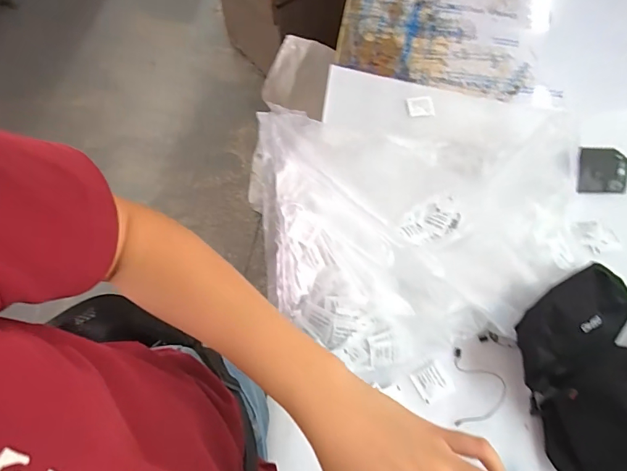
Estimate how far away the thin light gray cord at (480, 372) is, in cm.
50.9
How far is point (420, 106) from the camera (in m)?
0.684
